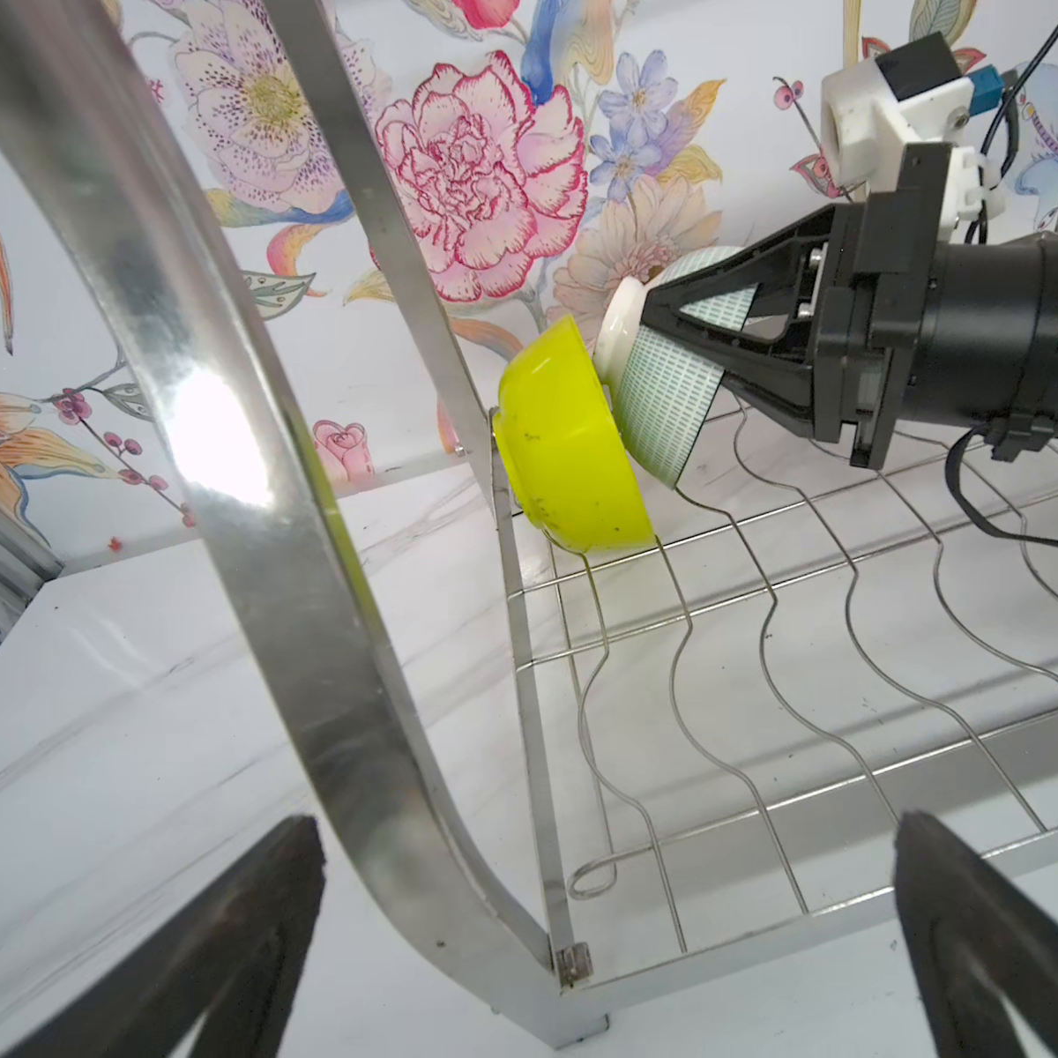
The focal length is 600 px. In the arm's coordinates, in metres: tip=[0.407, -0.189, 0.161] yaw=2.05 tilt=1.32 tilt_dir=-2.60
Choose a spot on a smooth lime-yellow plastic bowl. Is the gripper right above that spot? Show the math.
Smooth lime-yellow plastic bowl: at (574, 450)
Going straight down, the gripper lands at: (705, 1053)
Error right in the image ≈ -0.020 m
Error up in the image ≈ 0.163 m
Image right, in the arm's axes = (cos(yaw), sin(yaw)) = (cos(2.05), sin(2.05)) = (-0.461, 0.887)
Image up, in the arm's axes = (-sin(yaw), cos(yaw)) = (-0.887, -0.461)
Move = error right * image right + error up * image up = -0.020 * (-0.461, 0.887) + 0.163 * (-0.887, -0.461) = (-0.135, -0.093) m
Target = tip + move = (0.407, -0.189) + (-0.135, -0.093) = (0.272, -0.282) m
Distance to move = sqrt((-0.135)^2 + (-0.093)^2) = 0.164 m
Lined up (within 0.02 m)? 0.164 >= 0.02, so no
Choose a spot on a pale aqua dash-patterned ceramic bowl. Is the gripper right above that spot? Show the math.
Pale aqua dash-patterned ceramic bowl: at (664, 403)
Going straight down, the gripper lands at: (705, 1053)
Error right in the image ≈ 0.018 m (measured in the arm's xy plane; from this camera angle, the point appears left of the landing spot)
Error up in the image ≈ 0.179 m
Image right, in the arm's axes = (cos(yaw), sin(yaw)) = (cos(2.05), sin(2.05)) = (-0.461, 0.887)
Image up, in the arm's axes = (-sin(yaw), cos(yaw)) = (-0.887, -0.461)
Move = error right * image right + error up * image up = 0.018 * (-0.461, 0.887) + 0.179 * (-0.887, -0.461) = (-0.167, -0.067) m
Target = tip + move = (0.407, -0.189) + (-0.167, -0.067) = (0.240, -0.256) m
Distance to move = sqrt((-0.167)^2 + (-0.067)^2) = 0.180 m
Lined up (within 0.02 m)? 0.180 >= 0.02, so no
